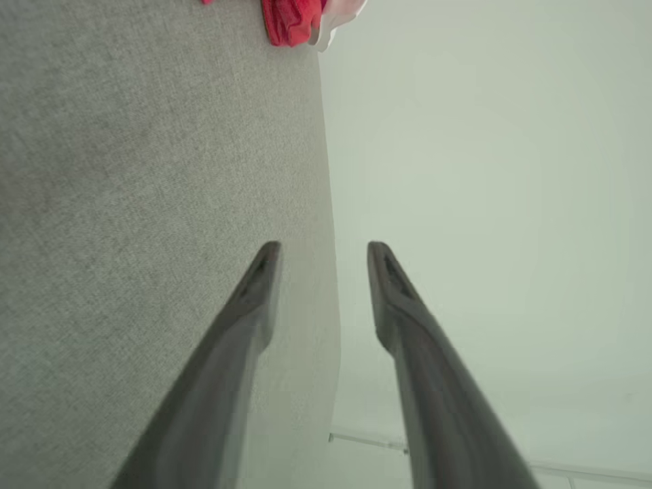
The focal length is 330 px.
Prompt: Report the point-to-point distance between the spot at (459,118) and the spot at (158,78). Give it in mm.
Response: 562

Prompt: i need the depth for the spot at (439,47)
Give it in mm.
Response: 514

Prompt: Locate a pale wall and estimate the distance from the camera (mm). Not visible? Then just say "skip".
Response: (523,204), 650 mm

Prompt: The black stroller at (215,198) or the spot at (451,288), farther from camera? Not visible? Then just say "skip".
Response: skip

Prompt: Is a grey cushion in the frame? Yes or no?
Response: Yes

